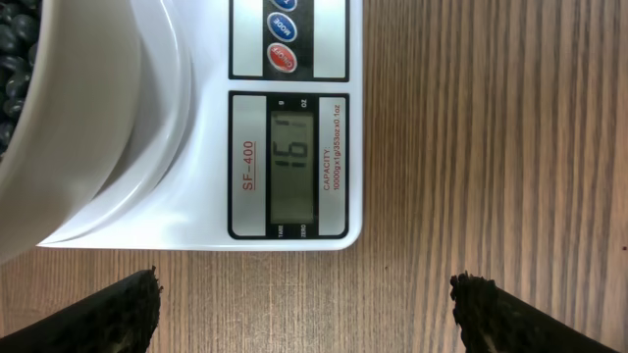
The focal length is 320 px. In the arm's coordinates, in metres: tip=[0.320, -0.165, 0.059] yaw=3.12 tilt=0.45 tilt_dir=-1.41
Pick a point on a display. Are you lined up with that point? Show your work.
Display: pixel (290, 123)
Where the gripper would land: (323, 248)
Gap right in the picture ≈ -0.016 m
Gap up in the picture ≈ 0.058 m
Picture right, in the arm's axes = (cos(yaw), sin(yaw)) = (cos(3.12), sin(3.12)) = (-1.000, 0.022)
Picture up, in the arm's axes = (-sin(yaw), cos(yaw)) = (-0.022, -1.000)
Move = gap right · picture right + gap up · picture up = -0.016 · (-1.000, 0.022) + 0.058 · (-0.022, -1.000) = (0.015, -0.058) m
Goal = tip + move = (0.320, -0.165) + (0.015, -0.058) = (0.335, -0.223) m
Length of the move = √(0.015² + (-0.058)²) = 0.060 m
Lined up (within 0.02 m)? 0.060 ≥ 0.02, so no
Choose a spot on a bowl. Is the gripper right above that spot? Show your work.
Bowl: pixel (75, 126)
Where the gripper would land: (323, 248)
Gap right in the picture ≈ -0.059 m
Gap up in the picture ≈ 0.046 m
Picture right, in the arm's axes = (cos(yaw), sin(yaw)) = (cos(3.12), sin(3.12)) = (-1.000, 0.022)
Picture up, in the arm's axes = (-sin(yaw), cos(yaw)) = (-0.022, -1.000)
Move = gap right · picture right + gap up · picture up = -0.059 · (-1.000, 0.022) + 0.046 · (-0.022, -1.000) = (0.058, -0.047) m
Goal = tip + move = (0.320, -0.165) + (0.058, -0.047) = (0.378, -0.212) m
Length of the move = √(0.058² + (-0.047)²) = 0.075 m
Lined up (within 0.02 m)? 0.075 ≥ 0.02, so no
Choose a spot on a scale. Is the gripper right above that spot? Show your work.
Scale: pixel (236, 176)
Where the gripper would land: (323, 248)
Gap right in the picture ≈ -0.040 m
Gap up in the picture ≈ 0.032 m
Picture right, in the arm's axes = (cos(yaw), sin(yaw)) = (cos(3.12), sin(3.12)) = (-1.000, 0.022)
Picture up, in the arm's axes = (-sin(yaw), cos(yaw)) = (-0.022, -1.000)
Move = gap right · picture right + gap up · picture up = -0.040 · (-1.000, 0.022) + 0.032 · (-0.022, -1.000) = (0.039, -0.033) m
Goal = tip + move = (0.320, -0.165) + (0.039, -0.033) = (0.359, -0.198) m
Length of the move = √(0.039² + (-0.033)²) = 0.051 m
Lined up (within 0.02 m)? 0.051 ≥ 0.02, so no
